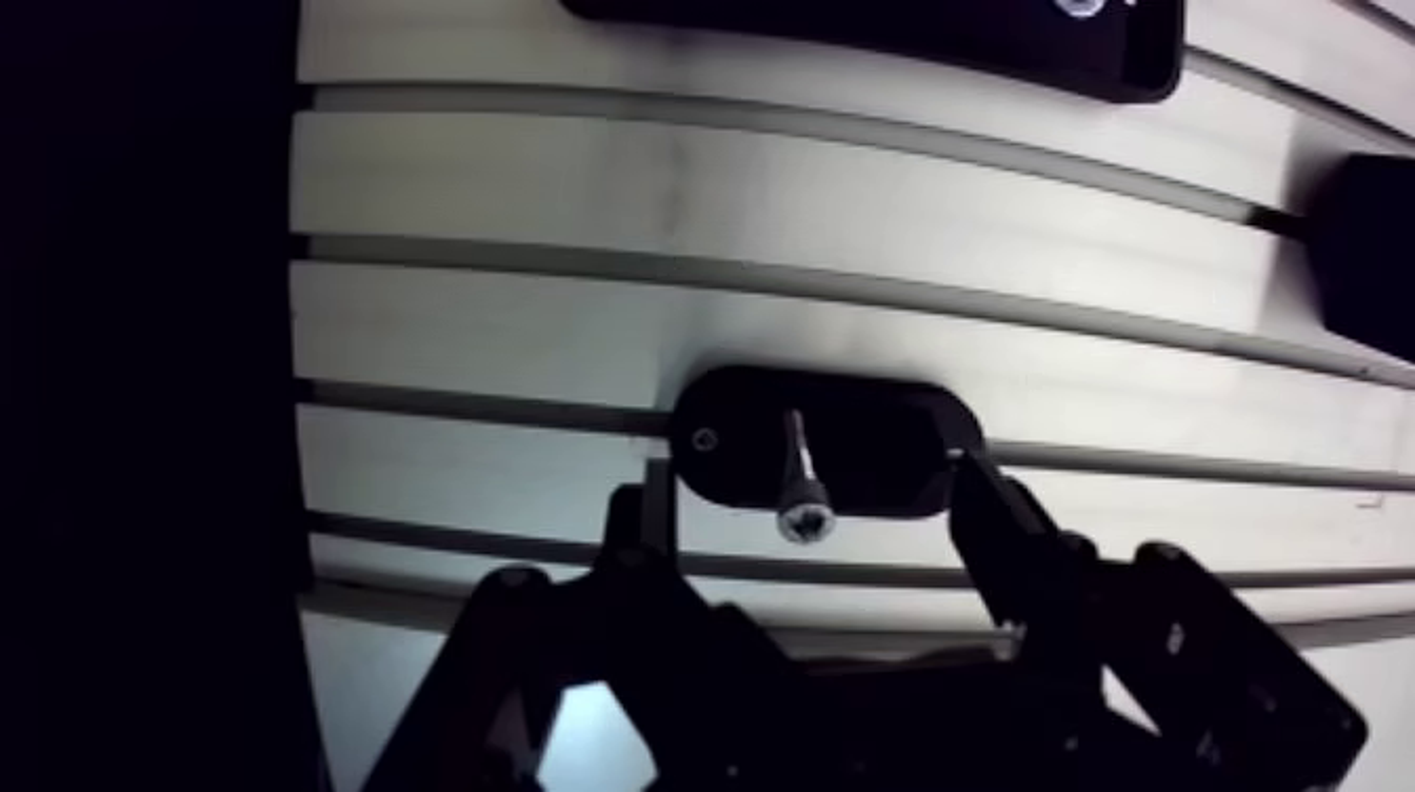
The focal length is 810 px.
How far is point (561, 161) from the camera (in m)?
0.24
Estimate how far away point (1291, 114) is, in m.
0.22
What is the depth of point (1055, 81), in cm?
21.5
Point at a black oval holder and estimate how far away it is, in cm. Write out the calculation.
Pixel: (822, 439)
Edges: (665, 431), (947, 456)
Span in the image = sqrt((947 - 665)**2 + (456 - 431)**2) = 283 px
Physical span ~ 9.0 cm
Depth = focal length * physical span / span in the image = 810 * 9.0 / 283 = 25.8 cm
